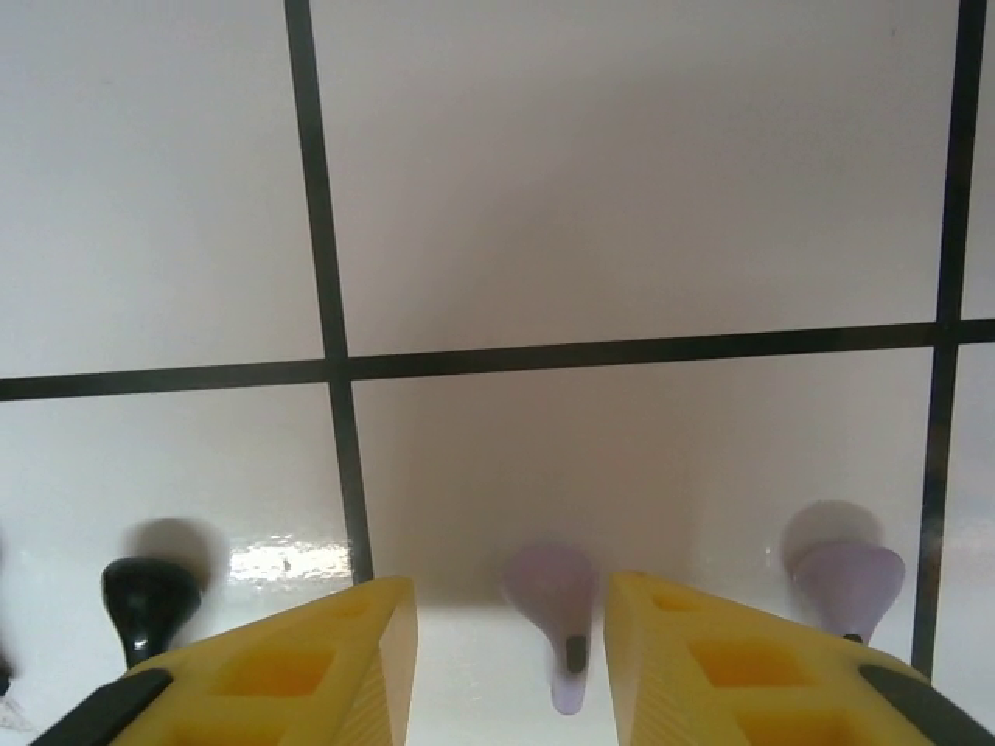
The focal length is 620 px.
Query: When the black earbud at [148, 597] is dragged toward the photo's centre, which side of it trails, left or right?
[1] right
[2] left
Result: [2] left
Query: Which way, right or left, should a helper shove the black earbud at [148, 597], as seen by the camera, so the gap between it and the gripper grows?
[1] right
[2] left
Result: [2] left
